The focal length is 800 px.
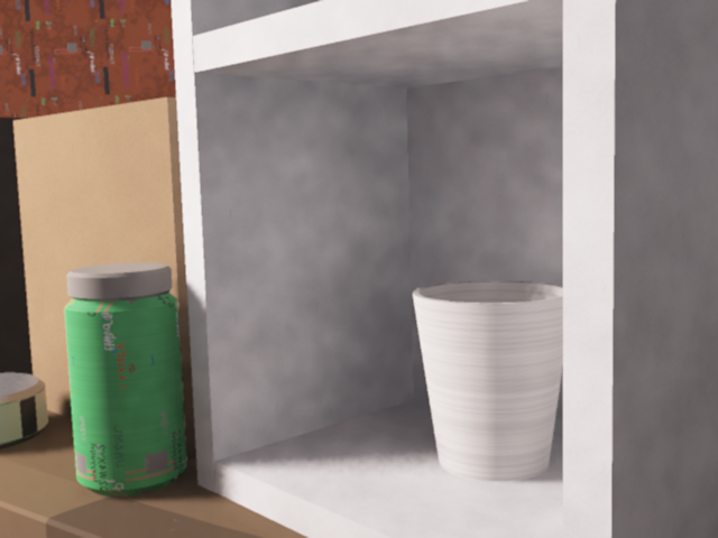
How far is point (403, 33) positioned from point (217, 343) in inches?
7.92

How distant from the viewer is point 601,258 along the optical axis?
10.01 inches

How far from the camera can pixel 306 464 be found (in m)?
0.430

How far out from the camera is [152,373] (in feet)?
1.421

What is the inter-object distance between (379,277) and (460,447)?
14.8 cm

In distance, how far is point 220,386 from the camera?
0.438 m

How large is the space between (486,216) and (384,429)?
5.64 inches

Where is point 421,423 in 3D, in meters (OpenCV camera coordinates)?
(0.039, 0.095, 0.496)

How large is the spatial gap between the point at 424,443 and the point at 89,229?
0.268 meters

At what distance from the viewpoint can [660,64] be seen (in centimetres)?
26.4

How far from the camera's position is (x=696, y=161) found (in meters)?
0.287

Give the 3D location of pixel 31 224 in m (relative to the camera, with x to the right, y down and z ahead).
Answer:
(-0.245, -0.033, 0.598)

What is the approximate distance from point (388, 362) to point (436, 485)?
0.141m

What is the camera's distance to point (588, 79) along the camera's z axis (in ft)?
0.825

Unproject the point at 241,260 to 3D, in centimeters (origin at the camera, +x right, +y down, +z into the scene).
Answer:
(-6.5, -0.5, 44.2)

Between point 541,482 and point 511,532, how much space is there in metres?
0.060

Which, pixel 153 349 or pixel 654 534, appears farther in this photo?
pixel 153 349

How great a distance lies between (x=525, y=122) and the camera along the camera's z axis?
1.506 feet

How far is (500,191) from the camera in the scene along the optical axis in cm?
47.6
